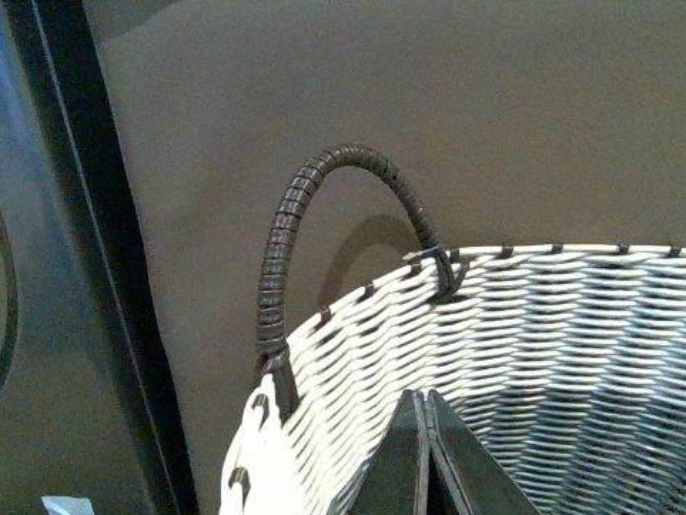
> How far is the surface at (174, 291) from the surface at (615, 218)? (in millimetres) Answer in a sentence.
The direct distance between the surface at (174, 291) and the surface at (615, 218) works out to 294mm.
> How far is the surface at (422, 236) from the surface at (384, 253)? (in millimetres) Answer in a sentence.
The direct distance between the surface at (422, 236) and the surface at (384, 253) works out to 48mm.
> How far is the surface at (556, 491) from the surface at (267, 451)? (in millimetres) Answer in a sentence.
The direct distance between the surface at (556, 491) and the surface at (267, 451) works out to 324mm.
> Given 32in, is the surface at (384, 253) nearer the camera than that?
Yes.
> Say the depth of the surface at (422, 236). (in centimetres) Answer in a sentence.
From the lens, the surface at (422, 236) is about 32.9cm away.
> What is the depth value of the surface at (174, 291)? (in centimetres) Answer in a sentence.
The surface at (174, 291) has a depth from the camera of 39.5cm.
